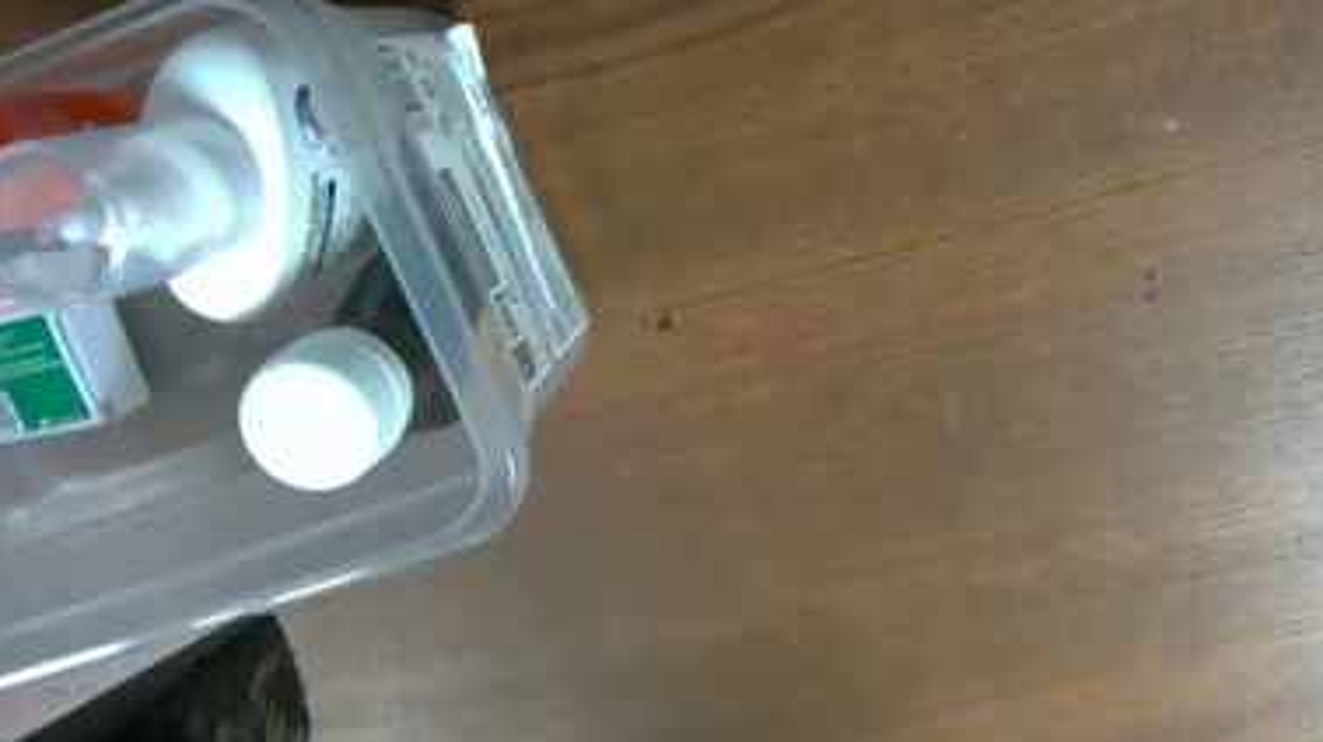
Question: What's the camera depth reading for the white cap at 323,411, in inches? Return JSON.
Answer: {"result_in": 9.0}

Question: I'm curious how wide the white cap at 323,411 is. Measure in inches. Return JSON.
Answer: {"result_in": 1.3}

